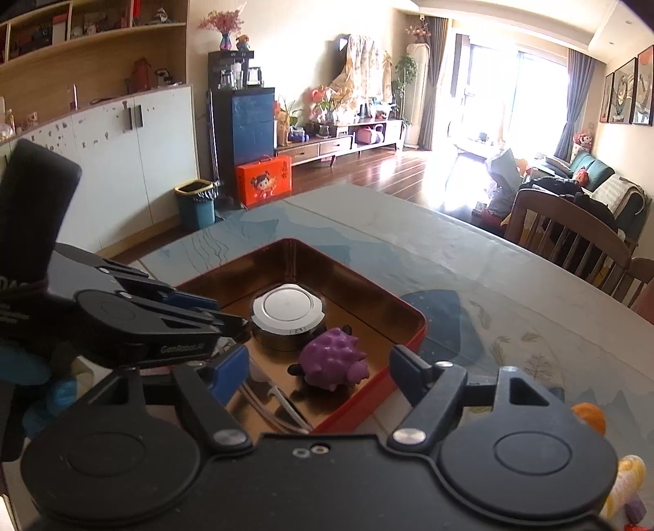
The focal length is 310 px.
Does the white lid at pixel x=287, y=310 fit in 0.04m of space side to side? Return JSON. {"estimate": false}
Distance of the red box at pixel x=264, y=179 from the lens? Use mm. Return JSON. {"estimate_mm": 2290}
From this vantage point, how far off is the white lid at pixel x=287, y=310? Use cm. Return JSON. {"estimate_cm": 29.1}
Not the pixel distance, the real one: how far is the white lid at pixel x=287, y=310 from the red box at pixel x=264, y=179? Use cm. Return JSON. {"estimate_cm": 219.6}
